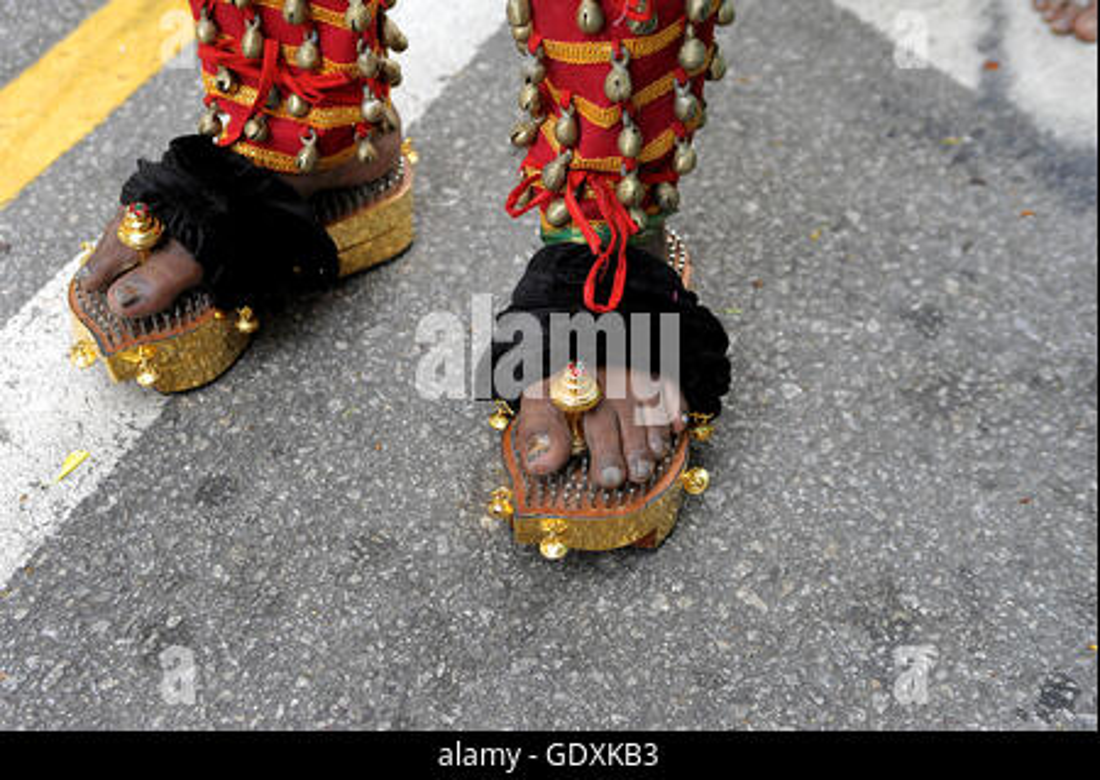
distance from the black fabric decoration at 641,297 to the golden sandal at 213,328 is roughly 11.2 inches
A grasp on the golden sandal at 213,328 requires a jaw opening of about 4.2 inches.
